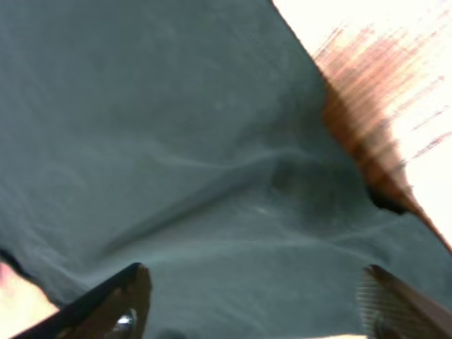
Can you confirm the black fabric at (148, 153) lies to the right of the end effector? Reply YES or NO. NO
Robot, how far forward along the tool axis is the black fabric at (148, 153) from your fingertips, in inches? 4.7
